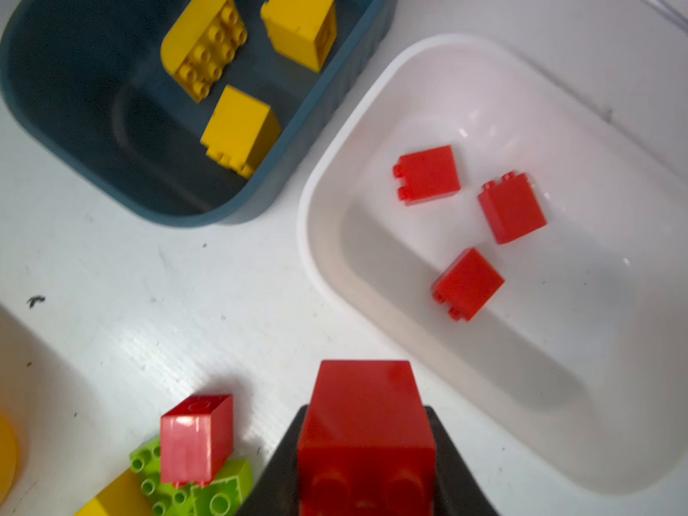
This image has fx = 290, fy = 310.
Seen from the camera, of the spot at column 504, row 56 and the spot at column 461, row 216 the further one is the spot at column 461, row 216.
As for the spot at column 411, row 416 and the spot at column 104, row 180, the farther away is the spot at column 104, row 180.
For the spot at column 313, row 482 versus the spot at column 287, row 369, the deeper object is the spot at column 287, row 369.
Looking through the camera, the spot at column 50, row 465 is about 221 millimetres away.
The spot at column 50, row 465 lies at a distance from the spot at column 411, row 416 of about 290 millimetres.
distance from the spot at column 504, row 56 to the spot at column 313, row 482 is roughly 218 millimetres
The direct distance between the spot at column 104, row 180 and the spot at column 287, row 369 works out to 157 millimetres.
